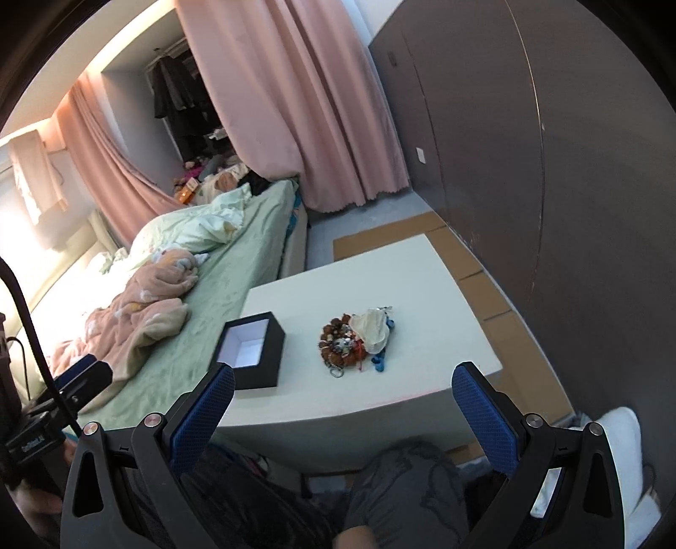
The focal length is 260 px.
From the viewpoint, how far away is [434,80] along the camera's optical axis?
0.730 meters

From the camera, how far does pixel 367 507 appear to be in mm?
248

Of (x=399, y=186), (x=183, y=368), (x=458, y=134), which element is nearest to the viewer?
(x=183, y=368)

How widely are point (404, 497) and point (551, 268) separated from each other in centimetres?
64.7

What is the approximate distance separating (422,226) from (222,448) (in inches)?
55.74

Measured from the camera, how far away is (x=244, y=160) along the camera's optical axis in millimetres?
1416

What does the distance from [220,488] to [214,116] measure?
2.800 m

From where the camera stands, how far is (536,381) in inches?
22.87

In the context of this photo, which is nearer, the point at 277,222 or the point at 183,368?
the point at 183,368

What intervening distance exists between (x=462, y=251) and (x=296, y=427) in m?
1.097

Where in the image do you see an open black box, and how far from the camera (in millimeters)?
(249, 349), 456 millimeters

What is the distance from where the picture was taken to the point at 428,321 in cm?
37.3

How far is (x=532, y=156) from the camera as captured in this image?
1.475ft

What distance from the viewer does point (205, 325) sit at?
57.1 centimetres

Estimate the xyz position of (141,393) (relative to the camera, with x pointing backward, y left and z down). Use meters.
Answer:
(-0.453, 0.483, 0.248)

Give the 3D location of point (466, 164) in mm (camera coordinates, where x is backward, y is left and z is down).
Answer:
(-845, -484, -489)

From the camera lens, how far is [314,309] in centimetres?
48.7

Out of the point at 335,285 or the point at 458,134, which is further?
the point at 458,134

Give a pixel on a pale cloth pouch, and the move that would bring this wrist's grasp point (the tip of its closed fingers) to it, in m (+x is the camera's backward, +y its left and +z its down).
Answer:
(374, 330), offset (-0.226, -0.044, 0.018)

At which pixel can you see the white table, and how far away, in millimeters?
(372, 270), 516 millimeters
